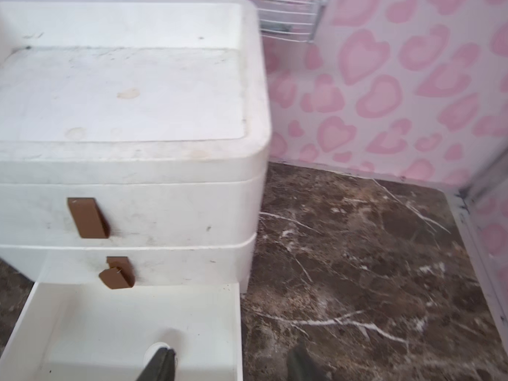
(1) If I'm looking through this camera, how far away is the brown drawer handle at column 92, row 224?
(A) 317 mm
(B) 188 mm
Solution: B
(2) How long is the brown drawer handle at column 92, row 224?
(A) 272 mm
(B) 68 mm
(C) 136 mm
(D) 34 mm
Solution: D
